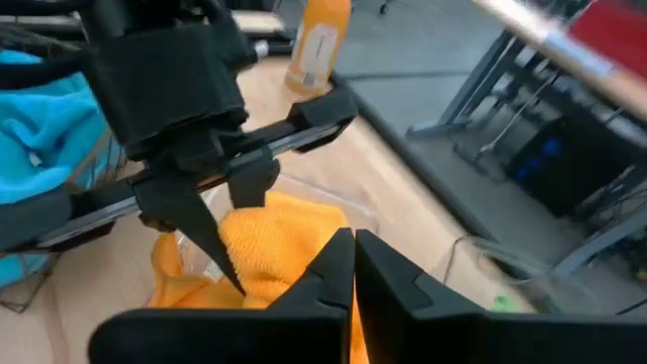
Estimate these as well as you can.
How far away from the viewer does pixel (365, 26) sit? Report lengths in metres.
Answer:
3.29m
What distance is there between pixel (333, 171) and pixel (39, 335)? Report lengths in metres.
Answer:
0.37m
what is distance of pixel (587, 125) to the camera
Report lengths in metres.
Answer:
1.95m
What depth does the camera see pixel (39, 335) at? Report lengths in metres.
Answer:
0.26m
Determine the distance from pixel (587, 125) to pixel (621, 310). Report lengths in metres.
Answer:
1.05m
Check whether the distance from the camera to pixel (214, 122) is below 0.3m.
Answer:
Yes
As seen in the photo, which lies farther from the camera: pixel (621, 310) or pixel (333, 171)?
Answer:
Pixel (621, 310)
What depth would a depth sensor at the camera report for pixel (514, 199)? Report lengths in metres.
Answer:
2.11m
